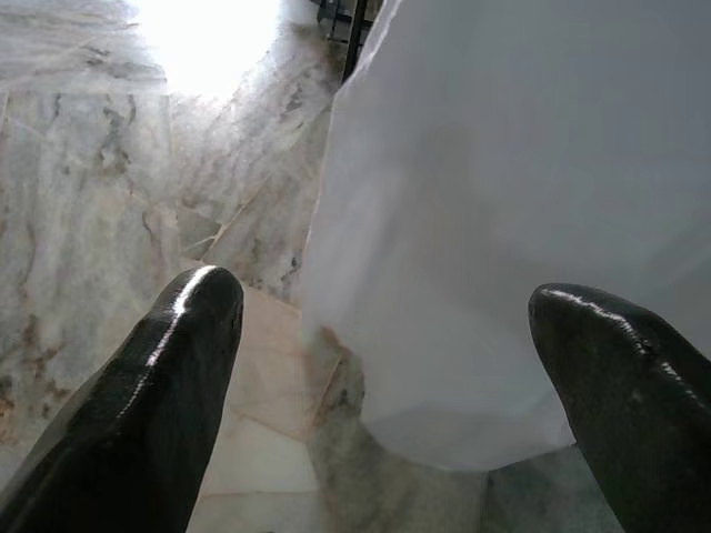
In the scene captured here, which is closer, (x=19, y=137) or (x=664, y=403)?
(x=664, y=403)

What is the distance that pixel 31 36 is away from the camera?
3.421 feet

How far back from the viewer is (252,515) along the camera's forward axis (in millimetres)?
644

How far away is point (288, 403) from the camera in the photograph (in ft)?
2.437

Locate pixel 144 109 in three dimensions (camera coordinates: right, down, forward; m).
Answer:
(-0.486, -0.356, 1.013)

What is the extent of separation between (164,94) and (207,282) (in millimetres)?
1133

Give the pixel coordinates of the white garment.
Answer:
(500, 222)

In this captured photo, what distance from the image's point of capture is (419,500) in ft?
2.360

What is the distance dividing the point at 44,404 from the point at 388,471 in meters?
0.525

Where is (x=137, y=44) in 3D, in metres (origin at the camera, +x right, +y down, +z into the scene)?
(-0.561, -0.559, 1.128)

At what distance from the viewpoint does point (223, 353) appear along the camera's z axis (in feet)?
0.288

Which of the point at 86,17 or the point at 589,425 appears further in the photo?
the point at 86,17

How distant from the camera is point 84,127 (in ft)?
3.085

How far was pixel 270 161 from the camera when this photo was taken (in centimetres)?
103.3

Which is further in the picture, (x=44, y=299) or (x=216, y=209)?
(x=216, y=209)

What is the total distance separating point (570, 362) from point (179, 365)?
7.1cm

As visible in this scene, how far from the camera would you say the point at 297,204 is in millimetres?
984

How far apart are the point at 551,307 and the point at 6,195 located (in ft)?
3.278
